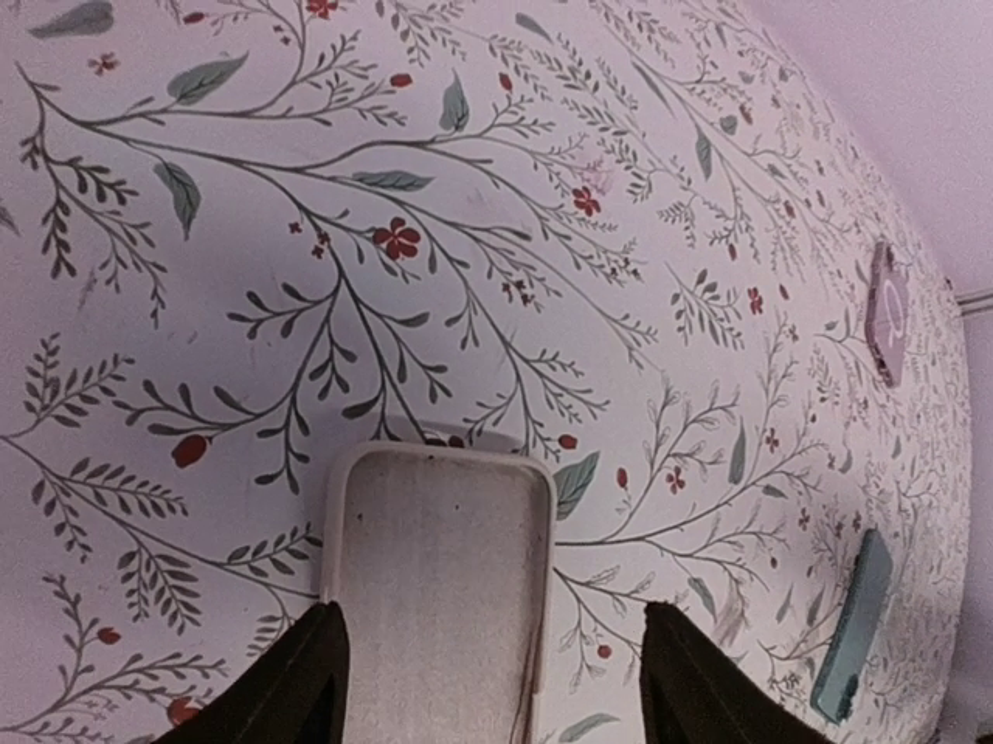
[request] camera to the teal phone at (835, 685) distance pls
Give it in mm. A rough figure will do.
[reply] ~273 mm
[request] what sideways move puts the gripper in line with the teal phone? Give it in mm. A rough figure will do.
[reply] Right: 244 mm
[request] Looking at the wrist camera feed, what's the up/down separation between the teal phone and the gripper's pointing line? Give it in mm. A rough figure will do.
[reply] Down: 237 mm
